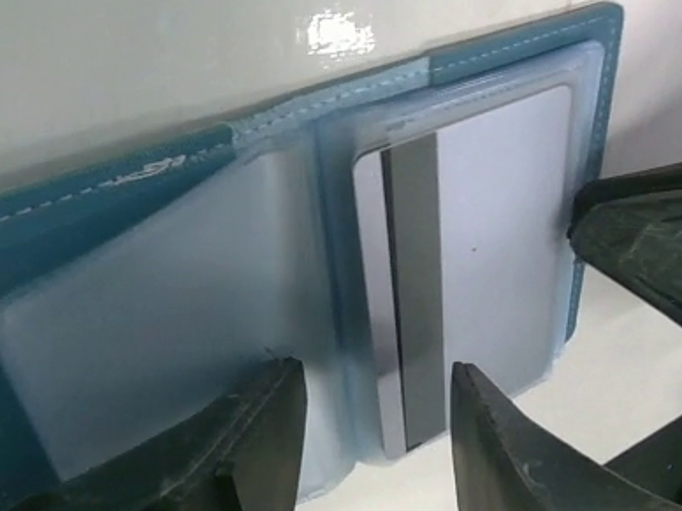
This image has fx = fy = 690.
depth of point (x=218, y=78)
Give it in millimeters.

116 millimeters.

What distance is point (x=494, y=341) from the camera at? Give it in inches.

7.0 inches.

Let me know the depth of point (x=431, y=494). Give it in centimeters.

21.7 centimeters.

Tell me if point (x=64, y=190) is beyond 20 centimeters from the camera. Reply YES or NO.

NO.

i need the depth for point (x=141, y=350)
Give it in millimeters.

125 millimeters.

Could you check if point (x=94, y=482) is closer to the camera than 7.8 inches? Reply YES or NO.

YES.

